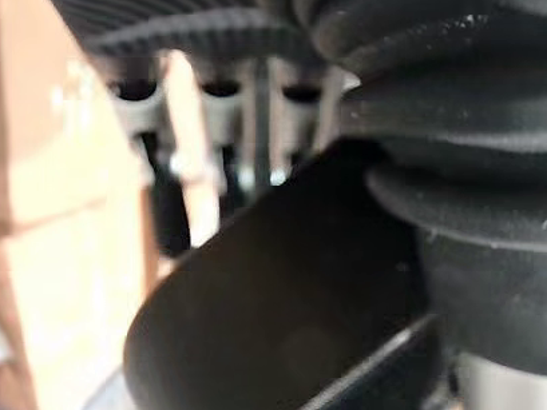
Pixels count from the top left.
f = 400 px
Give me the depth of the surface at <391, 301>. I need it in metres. about 0.102 m
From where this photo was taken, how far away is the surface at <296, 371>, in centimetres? about 9.8 cm
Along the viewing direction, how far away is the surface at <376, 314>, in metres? about 0.101 m
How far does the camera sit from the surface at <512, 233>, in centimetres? about 6.5 cm
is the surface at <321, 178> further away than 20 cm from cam no
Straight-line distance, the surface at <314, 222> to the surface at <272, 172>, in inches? about 1.1 in
